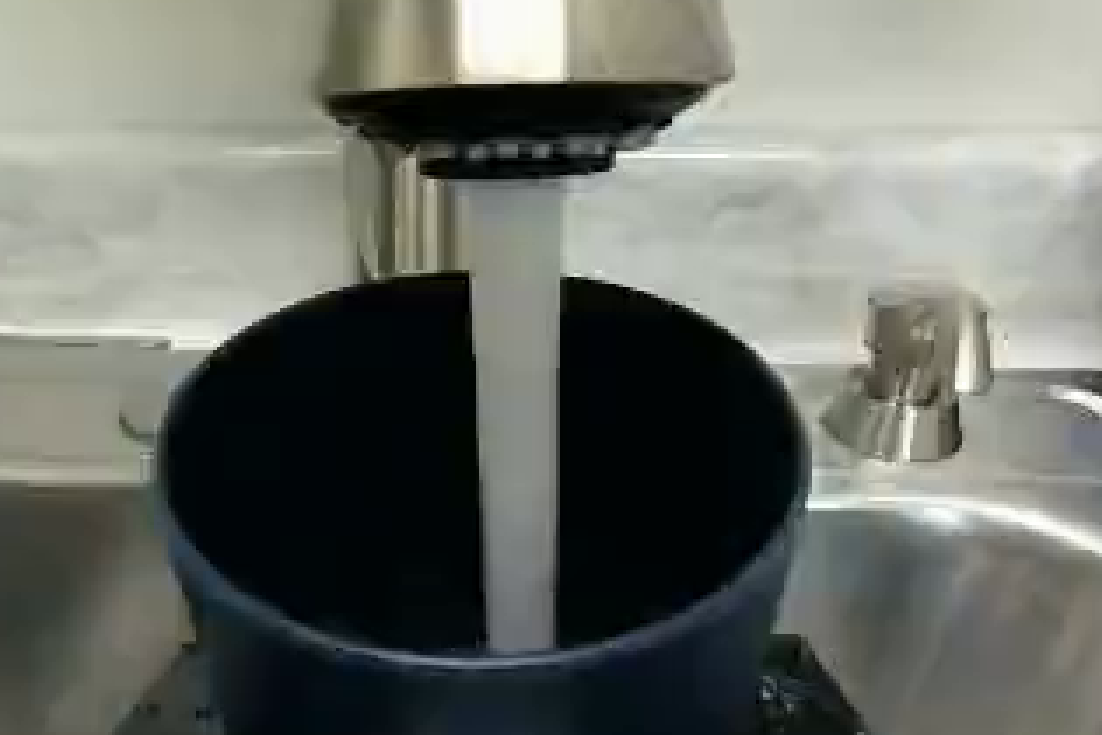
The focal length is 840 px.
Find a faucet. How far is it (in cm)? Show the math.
Position in the image: (893, 407)
Opposite edges: (882, 459), (949, 290)
Size in pixels = √((949 - 882)² + (459 - 290)²) = 182 px
True size ≈ 6.9 cm
Depth = focal length × true size / size in pixels = 840 × 6.9 / 182 = 31.8 cm
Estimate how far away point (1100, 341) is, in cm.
40.0
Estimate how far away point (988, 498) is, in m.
0.31
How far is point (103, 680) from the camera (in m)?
0.38
